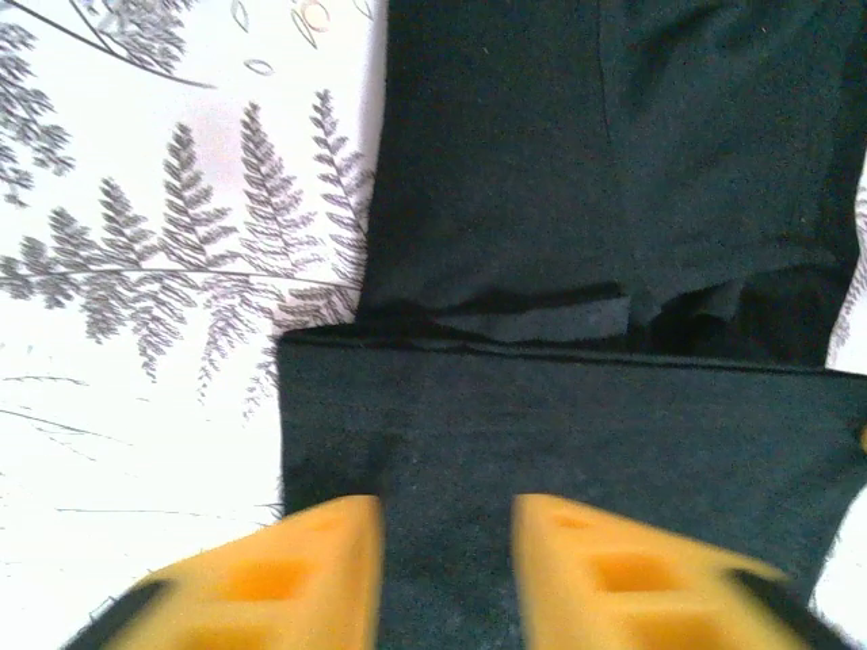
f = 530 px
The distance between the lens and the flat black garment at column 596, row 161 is 17.2 cm.
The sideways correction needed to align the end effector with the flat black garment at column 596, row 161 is 5.0 cm to the right.
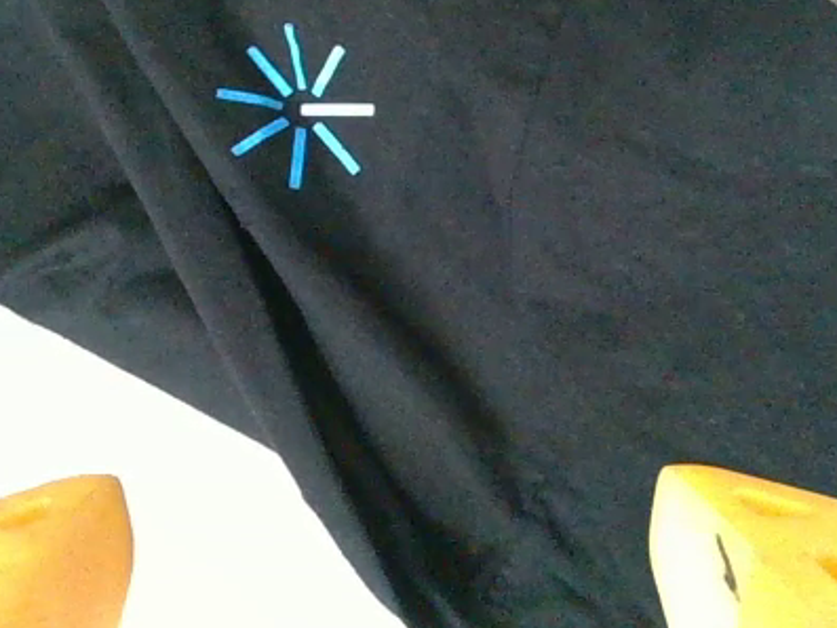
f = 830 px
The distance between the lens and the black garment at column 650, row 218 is 21.6 cm.
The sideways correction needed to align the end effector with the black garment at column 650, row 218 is 7.1 cm to the right.
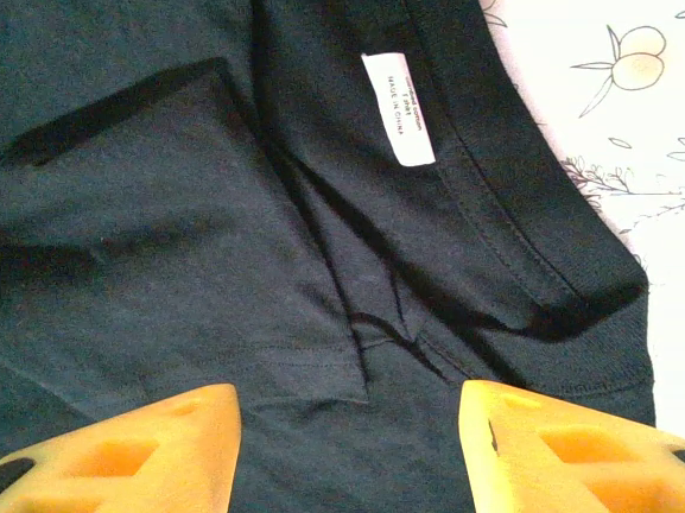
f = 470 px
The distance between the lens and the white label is 12.5 cm.
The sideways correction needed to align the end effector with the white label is 1.4 cm to the right.
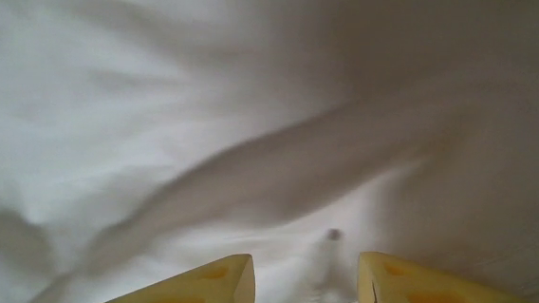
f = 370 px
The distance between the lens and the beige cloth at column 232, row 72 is 12.0 cm.
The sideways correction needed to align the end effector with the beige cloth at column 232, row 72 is 2.3 cm to the left.
